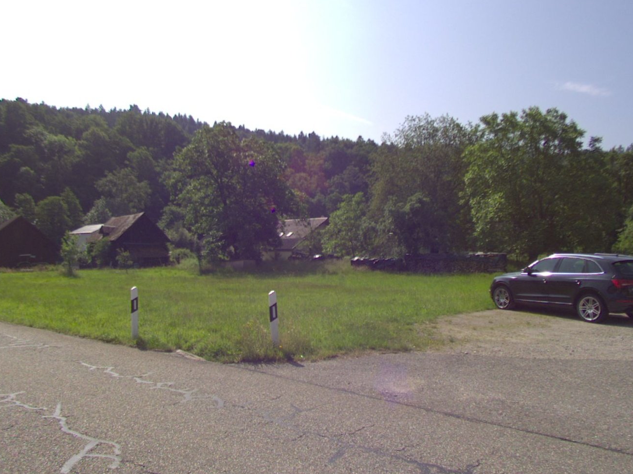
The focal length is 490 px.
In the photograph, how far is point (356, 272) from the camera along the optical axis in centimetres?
4194

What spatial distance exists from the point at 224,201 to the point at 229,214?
2566mm

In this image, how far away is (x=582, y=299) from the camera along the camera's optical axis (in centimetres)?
1222

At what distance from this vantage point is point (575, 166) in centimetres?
3653

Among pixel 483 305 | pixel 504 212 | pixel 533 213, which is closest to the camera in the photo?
pixel 483 305

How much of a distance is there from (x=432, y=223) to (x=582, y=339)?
36.7 metres

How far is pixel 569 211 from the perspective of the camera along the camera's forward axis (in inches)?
1370

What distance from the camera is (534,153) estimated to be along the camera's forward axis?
36.4 m

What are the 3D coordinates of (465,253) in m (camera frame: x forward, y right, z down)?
(45.00, 13.48, 1.46)

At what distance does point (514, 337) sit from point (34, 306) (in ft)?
55.9

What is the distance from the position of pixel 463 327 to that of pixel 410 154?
41.3 m

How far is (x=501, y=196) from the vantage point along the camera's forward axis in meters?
36.4

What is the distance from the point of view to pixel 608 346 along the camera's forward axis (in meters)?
8.48

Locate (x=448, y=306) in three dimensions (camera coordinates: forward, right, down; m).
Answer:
(14.92, 3.99, 2.07)

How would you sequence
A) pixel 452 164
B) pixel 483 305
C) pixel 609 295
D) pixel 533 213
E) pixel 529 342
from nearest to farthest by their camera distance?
pixel 529 342 < pixel 609 295 < pixel 483 305 < pixel 533 213 < pixel 452 164

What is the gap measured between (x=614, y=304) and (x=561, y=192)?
2562cm

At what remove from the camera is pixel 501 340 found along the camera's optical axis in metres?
9.53

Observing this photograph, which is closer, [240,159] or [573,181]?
[573,181]

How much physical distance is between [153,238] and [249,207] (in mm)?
13616

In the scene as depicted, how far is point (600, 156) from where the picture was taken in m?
36.7

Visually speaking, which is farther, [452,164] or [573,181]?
[452,164]

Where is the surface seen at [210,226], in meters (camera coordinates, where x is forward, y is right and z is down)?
(55.60, -12.30, -1.20)
